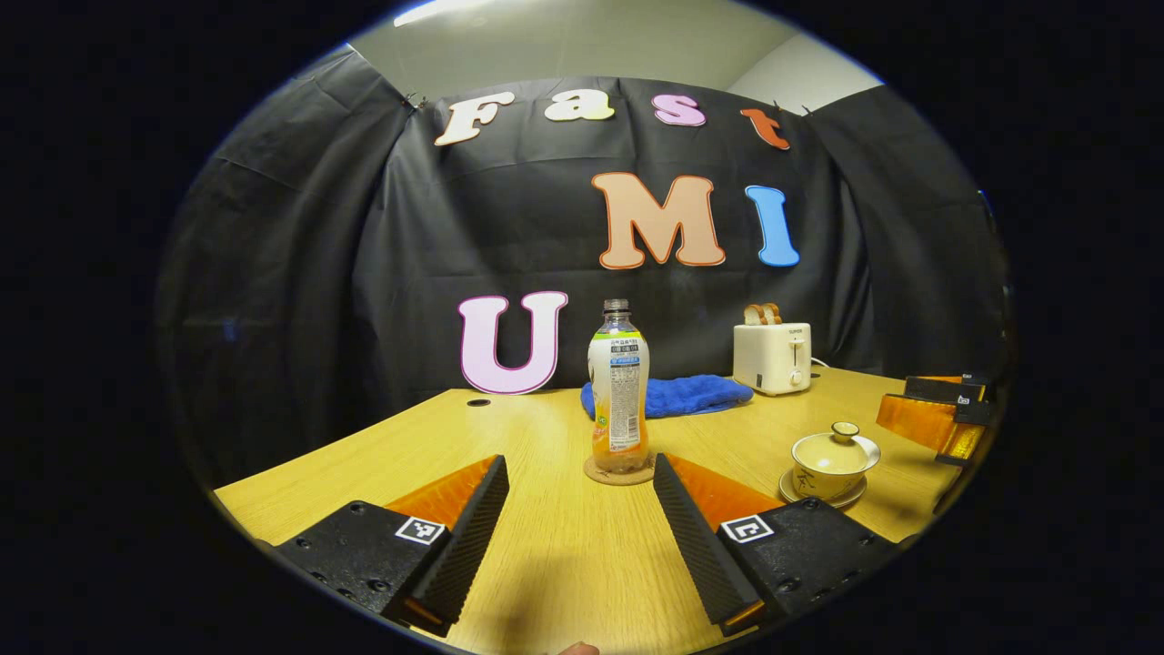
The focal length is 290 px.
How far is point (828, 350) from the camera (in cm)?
69.9
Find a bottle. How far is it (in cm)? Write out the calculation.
Pixel: (620, 356)
Endpoints: (592, 386), (646, 386)
Size in the image = 646 − 592 = 54 px
Physical size ≈ 5.2 cm
Distance from the camera = focal length × physical size / size in the image = 290 × 5.2 / 54 = 27.9 cm
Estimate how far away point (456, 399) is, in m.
0.625
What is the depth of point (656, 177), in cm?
69.7
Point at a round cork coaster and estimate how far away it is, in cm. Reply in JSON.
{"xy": [612, 478], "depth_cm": 27.1}
